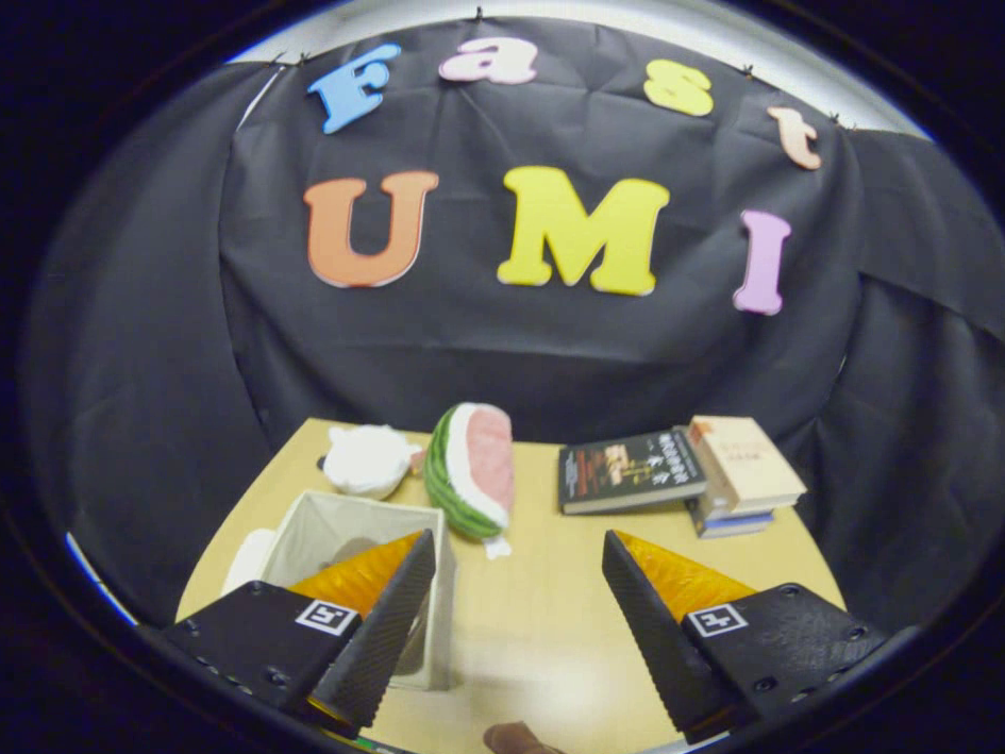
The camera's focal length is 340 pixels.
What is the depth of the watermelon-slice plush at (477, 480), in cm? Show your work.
Physical span ≈ 13.9 cm
Opposite edges: (425, 480), (513, 480)
Span in pixels = 513 − 425 = 88 px
Depth = focal length × physical span / span in pixels = 340 × 13.9 / 88 = 53.7 cm
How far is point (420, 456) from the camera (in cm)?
61.1
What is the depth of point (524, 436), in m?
0.898
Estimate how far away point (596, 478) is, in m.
0.598
